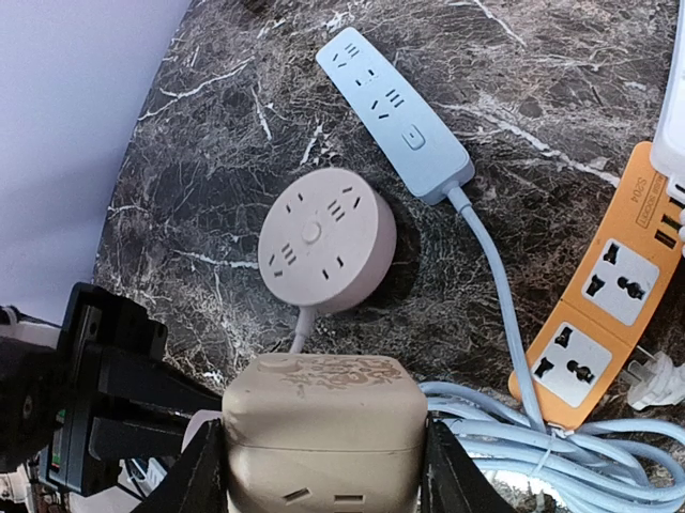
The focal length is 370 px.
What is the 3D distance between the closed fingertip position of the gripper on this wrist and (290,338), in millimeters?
198

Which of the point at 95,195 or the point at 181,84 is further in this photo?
the point at 95,195

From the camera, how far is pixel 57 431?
0.378 ft

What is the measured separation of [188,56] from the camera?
0.483 metres

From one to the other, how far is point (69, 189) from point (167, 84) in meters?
0.244

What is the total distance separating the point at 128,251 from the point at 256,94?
0.289 m

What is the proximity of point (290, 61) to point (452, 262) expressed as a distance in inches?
10.47

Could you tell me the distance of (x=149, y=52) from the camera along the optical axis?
544 mm

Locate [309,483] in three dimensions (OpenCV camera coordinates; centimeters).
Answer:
(-0.6, 5.9, 8.3)

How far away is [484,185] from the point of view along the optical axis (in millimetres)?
222

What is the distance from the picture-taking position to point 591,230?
180 mm

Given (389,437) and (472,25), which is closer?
(389,437)

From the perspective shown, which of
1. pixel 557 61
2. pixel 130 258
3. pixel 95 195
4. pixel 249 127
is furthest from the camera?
pixel 95 195

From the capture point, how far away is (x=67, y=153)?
48.9 cm

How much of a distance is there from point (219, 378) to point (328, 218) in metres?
0.197

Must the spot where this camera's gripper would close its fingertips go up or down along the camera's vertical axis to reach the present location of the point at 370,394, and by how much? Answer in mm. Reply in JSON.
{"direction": "up", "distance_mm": 17}

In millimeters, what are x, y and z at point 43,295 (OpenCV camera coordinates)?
(-507, 67, 502)

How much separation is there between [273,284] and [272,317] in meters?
0.055

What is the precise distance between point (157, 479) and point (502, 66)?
1.828 feet

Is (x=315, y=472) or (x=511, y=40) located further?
(x=511, y=40)

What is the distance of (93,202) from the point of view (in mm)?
546

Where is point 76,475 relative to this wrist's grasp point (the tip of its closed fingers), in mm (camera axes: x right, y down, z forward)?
(-110, 41, 17)

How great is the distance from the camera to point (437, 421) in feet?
0.279

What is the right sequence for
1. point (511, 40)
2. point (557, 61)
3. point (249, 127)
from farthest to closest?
1. point (249, 127)
2. point (511, 40)
3. point (557, 61)

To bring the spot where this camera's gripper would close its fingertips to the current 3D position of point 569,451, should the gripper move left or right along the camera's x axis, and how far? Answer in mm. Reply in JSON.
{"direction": "right", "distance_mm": 123}

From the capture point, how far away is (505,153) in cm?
21.6

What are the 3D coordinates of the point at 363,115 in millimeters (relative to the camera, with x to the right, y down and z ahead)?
(23, -105, 257)
